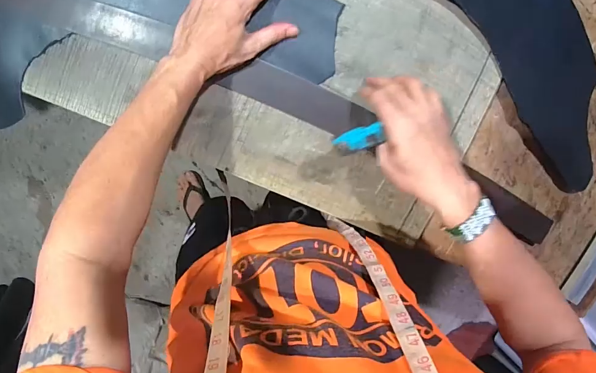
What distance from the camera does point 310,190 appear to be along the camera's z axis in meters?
0.491

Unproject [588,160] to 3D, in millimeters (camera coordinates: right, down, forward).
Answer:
(530, -59, 540)

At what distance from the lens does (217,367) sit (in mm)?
213

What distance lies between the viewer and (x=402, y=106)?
377mm

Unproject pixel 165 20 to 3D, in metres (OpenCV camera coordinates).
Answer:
(-0.161, -0.205, 0.409)

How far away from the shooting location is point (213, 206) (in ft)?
4.520

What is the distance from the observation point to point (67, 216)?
0.255m

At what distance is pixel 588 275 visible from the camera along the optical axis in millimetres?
585

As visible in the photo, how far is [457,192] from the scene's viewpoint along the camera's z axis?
35.7 cm

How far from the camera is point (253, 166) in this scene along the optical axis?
47.4 cm

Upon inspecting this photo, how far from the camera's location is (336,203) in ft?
1.636

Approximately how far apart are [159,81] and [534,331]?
44.8 centimetres

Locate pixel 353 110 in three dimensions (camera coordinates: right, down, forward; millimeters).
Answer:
(69, -95, 463)

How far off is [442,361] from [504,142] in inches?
16.16

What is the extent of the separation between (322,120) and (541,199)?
1.358 feet
